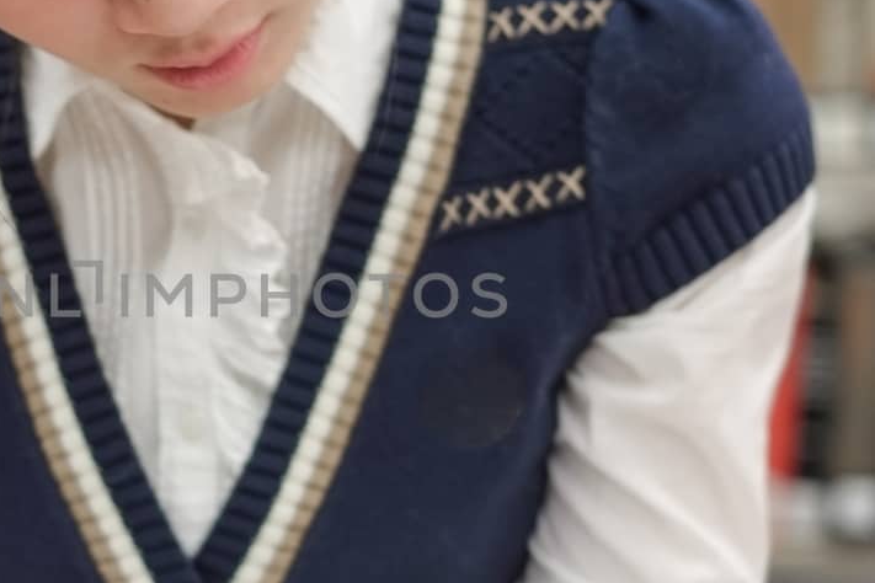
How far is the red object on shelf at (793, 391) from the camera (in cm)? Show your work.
Edges: (806, 276), (790, 482)
True size ≈ 21.8 cm
Apparent size = sqrt((806 - 790)^2 + (482 - 276)^2) = 207 px
Focal length ≈ 1890 px
Depth = focal length * true size / apparent size = 1890 * 21.8 / 207 = 199.0 cm
